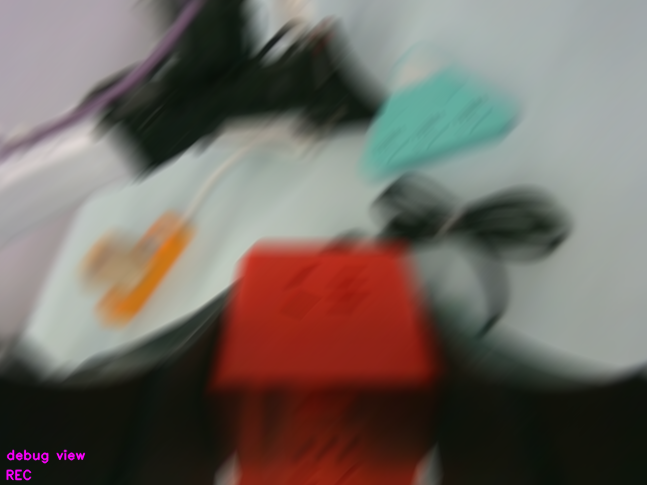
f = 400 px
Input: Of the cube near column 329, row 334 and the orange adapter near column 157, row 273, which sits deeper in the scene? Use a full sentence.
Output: Comparing the cube near column 329, row 334 with the orange adapter near column 157, row 273, the object at greater depth is the orange adapter.
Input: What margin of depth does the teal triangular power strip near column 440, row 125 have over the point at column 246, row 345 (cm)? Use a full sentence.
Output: The difference in camera distance, the teal triangular power strip near column 440, row 125 minus the point at column 246, row 345, is 28.4 centimetres.
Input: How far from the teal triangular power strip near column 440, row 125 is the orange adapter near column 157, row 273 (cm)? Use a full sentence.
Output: A string stretched from the orange adapter near column 157, row 273 to the teal triangular power strip near column 440, row 125 would measure 41.3 centimetres.
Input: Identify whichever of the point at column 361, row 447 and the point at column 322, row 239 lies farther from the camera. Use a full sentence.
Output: Ranking the point at column 361, row 447 and the point at column 322, row 239 by depth, the farther comes out as the point at column 322, row 239.
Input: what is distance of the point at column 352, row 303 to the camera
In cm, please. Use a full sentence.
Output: From the lens, the point at column 352, row 303 is about 12.1 centimetres away.
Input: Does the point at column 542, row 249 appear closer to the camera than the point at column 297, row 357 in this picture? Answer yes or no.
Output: No
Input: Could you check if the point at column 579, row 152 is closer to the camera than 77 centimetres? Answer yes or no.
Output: Yes
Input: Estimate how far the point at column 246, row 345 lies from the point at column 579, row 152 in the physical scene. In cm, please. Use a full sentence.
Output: The straight-line distance between the point at column 579, row 152 and the point at column 246, row 345 is 37.0 centimetres.
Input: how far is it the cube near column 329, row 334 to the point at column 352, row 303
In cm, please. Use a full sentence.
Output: The actual distance between the cube near column 329, row 334 and the point at column 352, row 303 is close to 1.5 centimetres.
